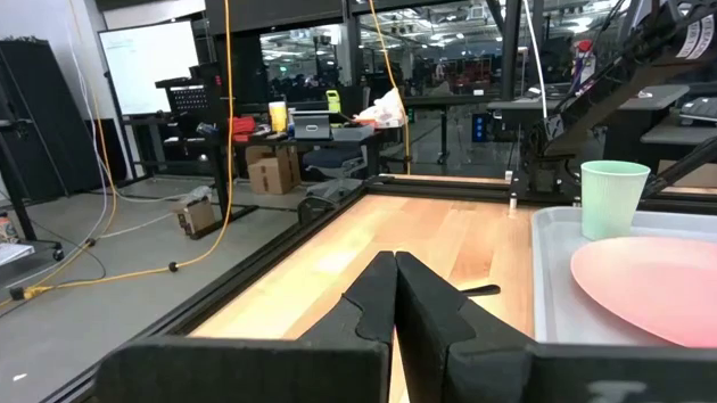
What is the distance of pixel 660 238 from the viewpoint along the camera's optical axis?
48.4cm

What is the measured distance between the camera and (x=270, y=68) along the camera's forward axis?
360.7cm

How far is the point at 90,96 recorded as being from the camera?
161.58 inches

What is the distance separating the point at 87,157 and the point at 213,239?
2600 millimetres

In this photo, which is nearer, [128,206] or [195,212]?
[195,212]

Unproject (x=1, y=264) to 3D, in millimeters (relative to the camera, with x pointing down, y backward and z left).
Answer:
(384, -2221, 2169)

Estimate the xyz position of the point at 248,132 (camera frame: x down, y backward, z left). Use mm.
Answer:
(-455, -2439, 727)

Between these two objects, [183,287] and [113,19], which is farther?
[113,19]

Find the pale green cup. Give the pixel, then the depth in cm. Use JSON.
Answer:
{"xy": [615, 199], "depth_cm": 50.2}

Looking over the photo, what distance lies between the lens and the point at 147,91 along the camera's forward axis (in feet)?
12.269

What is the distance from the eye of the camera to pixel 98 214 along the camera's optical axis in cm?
353.8

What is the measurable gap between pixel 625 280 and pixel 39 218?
4649 millimetres

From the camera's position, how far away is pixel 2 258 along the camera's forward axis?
2.261m

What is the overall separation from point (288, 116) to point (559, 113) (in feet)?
6.815

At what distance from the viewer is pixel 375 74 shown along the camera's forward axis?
354.9 centimetres

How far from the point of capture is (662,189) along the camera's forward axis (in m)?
0.658

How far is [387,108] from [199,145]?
1.277m

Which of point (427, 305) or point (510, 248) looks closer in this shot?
point (427, 305)
